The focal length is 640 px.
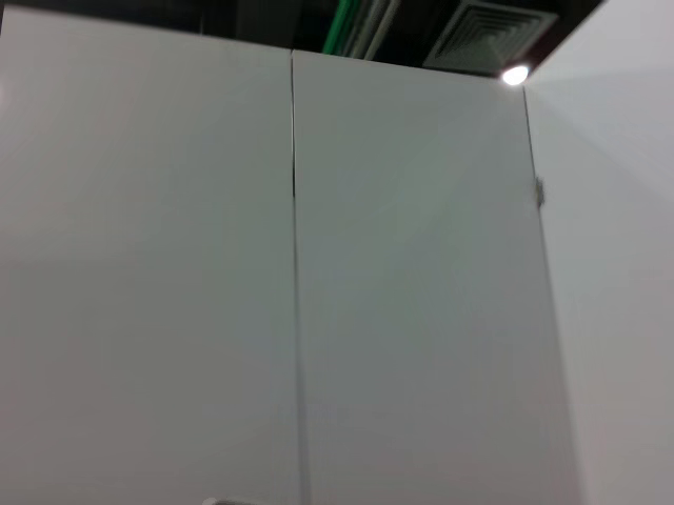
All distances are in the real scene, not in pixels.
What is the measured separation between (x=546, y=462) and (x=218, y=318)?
1.658 ft

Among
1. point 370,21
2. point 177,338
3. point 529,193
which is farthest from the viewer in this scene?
point 370,21

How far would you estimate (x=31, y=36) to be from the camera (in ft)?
2.763

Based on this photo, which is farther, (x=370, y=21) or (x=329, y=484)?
(x=370, y=21)

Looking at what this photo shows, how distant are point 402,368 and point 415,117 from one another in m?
0.386

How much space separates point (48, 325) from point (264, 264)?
274mm

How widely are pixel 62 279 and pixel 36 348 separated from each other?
0.088 m

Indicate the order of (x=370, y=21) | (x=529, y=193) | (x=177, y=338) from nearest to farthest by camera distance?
(x=177, y=338) < (x=529, y=193) < (x=370, y=21)

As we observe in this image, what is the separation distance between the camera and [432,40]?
6.557ft

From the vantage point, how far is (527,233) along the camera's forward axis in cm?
99.7

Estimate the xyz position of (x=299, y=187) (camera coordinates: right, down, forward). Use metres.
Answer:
(-0.063, -0.094, 0.903)

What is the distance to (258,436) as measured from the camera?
813 mm

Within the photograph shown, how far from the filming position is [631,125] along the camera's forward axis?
851 millimetres

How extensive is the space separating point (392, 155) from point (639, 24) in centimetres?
36.7

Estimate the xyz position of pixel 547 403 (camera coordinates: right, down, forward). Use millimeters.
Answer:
(296, 219, 938)

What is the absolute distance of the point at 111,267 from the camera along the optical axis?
2.654 feet

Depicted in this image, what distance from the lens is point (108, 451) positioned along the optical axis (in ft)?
2.493

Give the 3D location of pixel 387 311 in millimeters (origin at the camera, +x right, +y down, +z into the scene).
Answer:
(61, 82, 904)

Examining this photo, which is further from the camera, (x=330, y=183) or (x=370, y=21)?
(x=370, y=21)

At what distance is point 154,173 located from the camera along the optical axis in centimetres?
84.9

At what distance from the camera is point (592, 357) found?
0.924 meters

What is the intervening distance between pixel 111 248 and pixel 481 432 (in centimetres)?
55.9
